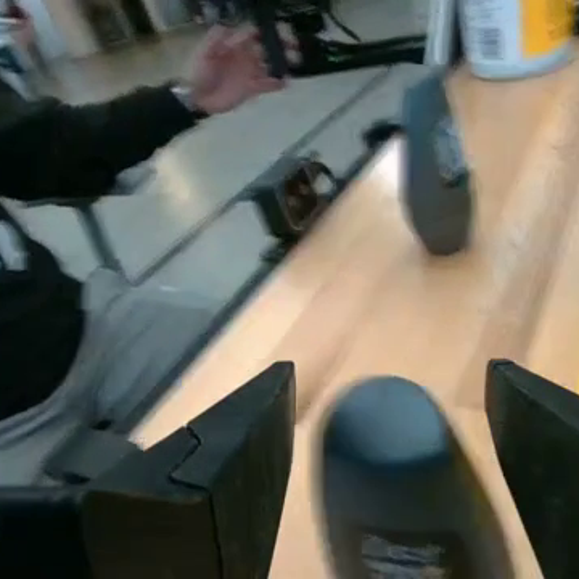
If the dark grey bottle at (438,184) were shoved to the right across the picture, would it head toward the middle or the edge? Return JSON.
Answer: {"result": "the edge"}
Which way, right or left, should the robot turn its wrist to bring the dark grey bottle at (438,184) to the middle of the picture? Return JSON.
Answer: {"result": "right"}
